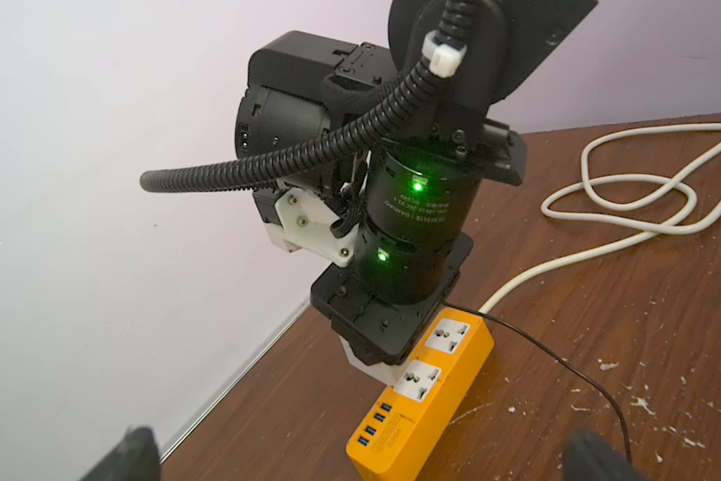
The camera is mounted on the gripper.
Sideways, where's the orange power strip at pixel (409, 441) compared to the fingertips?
Probably 4.0 cm to the right.

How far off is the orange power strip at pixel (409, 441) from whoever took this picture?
The camera is 35.6 cm from the orange power strip at pixel (409, 441).

